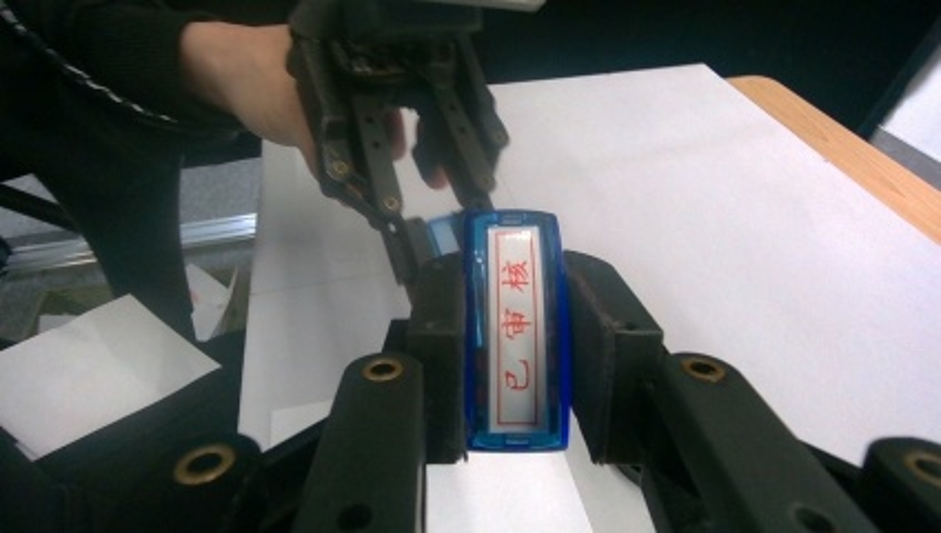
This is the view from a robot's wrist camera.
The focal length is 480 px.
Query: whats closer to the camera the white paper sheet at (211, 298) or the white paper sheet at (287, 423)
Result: The white paper sheet at (287, 423)
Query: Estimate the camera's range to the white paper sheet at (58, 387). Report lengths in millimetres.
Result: 273 mm
